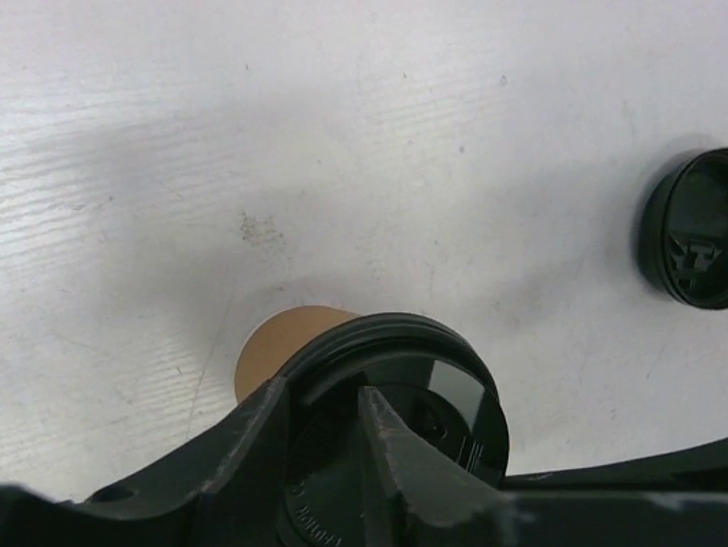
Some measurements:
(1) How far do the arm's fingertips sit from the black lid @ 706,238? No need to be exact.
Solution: 29 cm
